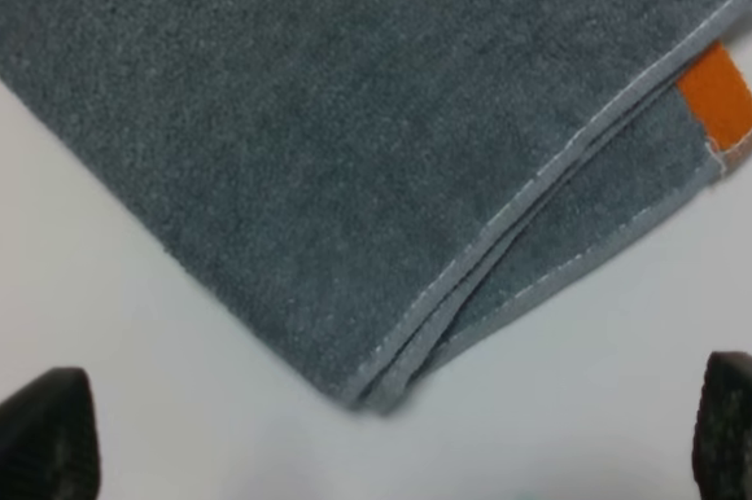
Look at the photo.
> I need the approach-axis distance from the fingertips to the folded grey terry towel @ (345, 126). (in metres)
0.125
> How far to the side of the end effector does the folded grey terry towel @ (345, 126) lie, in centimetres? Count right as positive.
-1.1
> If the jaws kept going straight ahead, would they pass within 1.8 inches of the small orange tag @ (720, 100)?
no
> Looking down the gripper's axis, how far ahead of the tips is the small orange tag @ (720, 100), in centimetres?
13.1
